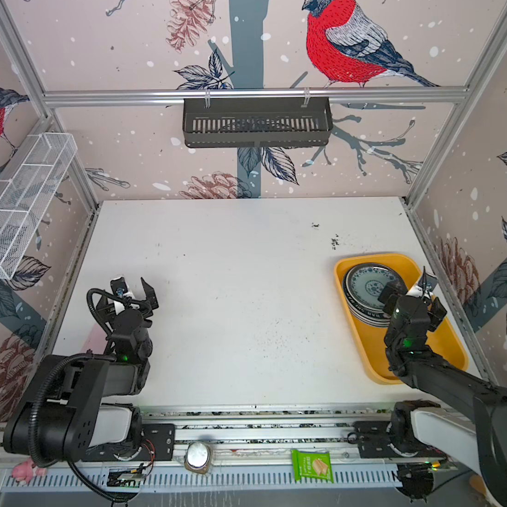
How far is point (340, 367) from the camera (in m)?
0.854
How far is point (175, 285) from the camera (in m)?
1.005
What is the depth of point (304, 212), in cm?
119.7
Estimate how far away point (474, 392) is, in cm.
48.4
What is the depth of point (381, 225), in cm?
116.0
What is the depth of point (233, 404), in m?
0.811
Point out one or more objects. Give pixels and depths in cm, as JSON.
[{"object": "black hanging wire basket", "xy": [209, 123], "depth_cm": 95.5}]
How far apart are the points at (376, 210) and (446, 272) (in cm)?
29.6
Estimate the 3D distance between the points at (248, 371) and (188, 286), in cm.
29.6
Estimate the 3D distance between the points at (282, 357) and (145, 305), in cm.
37.9
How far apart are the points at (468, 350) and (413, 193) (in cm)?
56.2
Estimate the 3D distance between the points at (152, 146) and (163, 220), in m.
0.258
